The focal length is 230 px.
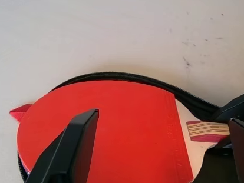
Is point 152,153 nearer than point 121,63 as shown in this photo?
Yes

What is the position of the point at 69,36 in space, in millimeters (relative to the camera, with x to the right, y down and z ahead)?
(-75, -80, 355)

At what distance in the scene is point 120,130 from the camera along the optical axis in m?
0.222

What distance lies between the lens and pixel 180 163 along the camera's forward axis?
0.198 meters

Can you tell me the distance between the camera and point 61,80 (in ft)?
0.957

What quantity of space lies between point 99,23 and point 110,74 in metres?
0.132

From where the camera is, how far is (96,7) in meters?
0.415

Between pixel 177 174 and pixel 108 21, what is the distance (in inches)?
10.85

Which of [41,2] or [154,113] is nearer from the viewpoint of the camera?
[154,113]

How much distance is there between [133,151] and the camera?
0.206m

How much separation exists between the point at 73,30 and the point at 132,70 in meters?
0.121

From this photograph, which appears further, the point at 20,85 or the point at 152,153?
the point at 20,85

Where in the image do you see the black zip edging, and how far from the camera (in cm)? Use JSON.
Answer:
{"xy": [132, 78], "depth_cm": 27.9}

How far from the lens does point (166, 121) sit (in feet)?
0.755

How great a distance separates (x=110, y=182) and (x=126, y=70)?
0.520 feet

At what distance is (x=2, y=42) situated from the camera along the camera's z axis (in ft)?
1.122

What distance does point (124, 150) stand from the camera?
8.13 inches

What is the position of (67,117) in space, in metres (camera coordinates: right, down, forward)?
(-0.052, 0.026, 0.231)
